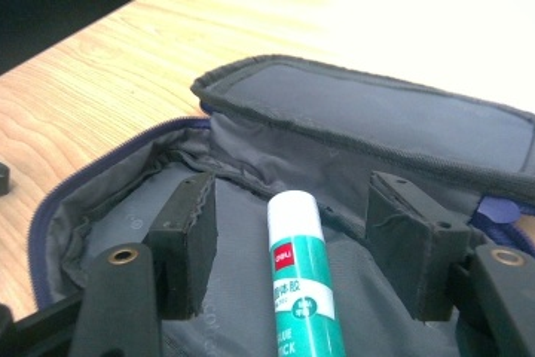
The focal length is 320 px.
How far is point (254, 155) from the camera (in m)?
0.196
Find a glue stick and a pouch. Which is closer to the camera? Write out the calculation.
Glue stick: at (306, 322), depth ≈ 11.8 cm
Pouch: at (311, 124), depth ≈ 17.0 cm
Comparison: 11.8 < 17.0
Closer: glue stick
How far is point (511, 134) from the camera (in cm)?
15.5
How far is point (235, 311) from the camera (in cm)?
14.8
